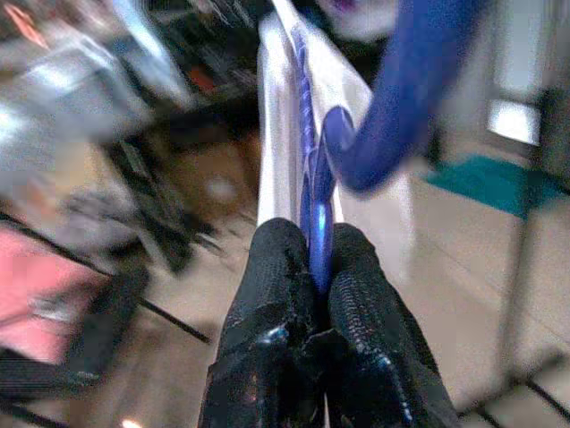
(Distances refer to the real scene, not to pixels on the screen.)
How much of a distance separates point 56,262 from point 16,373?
0.258 metres

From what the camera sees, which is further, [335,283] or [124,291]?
[124,291]

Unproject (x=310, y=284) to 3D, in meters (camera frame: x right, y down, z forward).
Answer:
(0.005, 0.013, 0.069)

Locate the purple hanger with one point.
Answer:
[314,192]

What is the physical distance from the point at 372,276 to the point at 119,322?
91.1 centimetres

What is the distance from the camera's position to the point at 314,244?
0.250ft

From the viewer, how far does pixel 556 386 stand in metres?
0.826

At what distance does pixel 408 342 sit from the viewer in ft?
0.206

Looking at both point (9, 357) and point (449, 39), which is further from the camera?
point (9, 357)

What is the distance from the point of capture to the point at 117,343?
0.826 meters

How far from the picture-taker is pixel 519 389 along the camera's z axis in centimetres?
83.6

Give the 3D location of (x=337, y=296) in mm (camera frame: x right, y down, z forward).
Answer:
(10, 15, 67)

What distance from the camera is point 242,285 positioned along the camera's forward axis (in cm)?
7.0

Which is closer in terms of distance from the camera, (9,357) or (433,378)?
(433,378)

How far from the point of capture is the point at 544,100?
0.480 meters

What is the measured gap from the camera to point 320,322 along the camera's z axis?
0.219ft

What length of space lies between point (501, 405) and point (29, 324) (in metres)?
1.099
